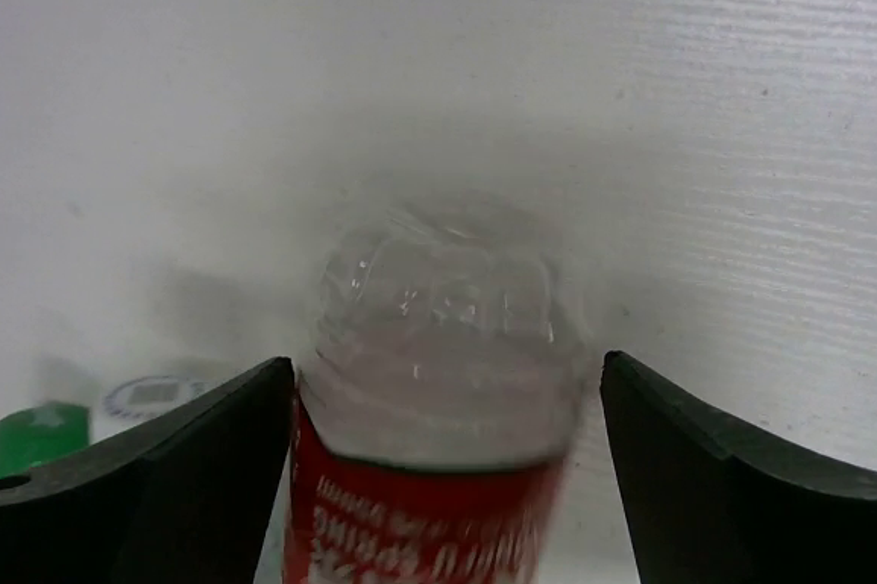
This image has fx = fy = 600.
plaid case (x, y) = Can't see any plaid case.
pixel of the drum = Drum not found.
